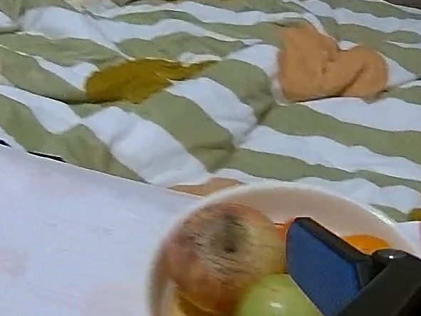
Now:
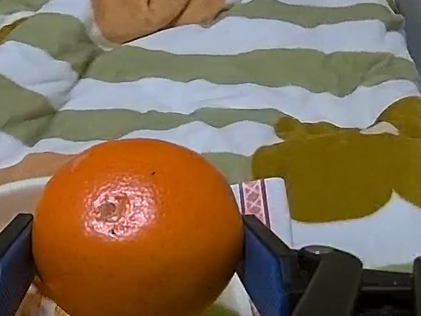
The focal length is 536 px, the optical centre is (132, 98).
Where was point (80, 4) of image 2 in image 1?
[267, 59]
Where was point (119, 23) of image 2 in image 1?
[296, 83]
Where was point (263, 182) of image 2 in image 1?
out of view
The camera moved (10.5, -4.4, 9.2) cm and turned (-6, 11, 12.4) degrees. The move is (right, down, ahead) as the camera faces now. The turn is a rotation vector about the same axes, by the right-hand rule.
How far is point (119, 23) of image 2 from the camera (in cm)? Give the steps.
Match in image 1: (296, 83)
Lens distortion: too large to triangulate
Depth ~ 79.8 cm
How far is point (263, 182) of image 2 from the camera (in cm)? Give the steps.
Match in image 1: out of view, so can't triangulate
Depth ~ 35.1 cm
